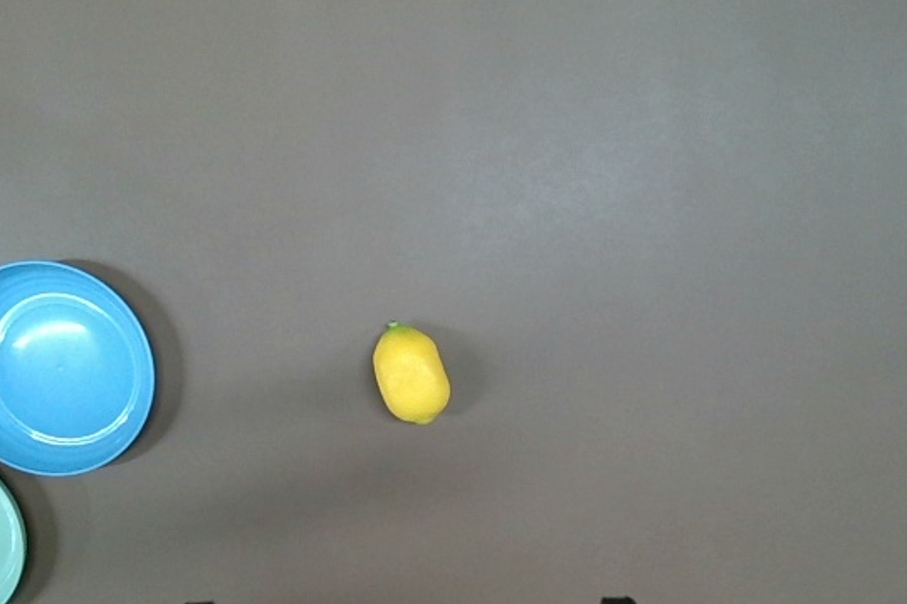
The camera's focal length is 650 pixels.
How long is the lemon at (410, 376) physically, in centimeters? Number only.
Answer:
9.4
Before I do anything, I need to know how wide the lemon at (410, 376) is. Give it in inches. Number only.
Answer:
2.2
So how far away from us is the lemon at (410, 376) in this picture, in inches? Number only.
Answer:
21.4
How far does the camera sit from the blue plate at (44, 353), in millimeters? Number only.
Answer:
594
